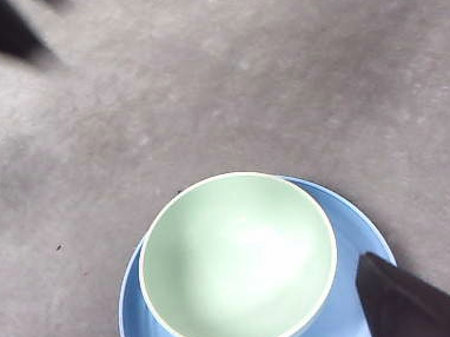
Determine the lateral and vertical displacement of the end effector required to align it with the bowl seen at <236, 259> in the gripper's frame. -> 58 mm right; 162 mm down
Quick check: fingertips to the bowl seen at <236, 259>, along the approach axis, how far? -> approximately 247 mm
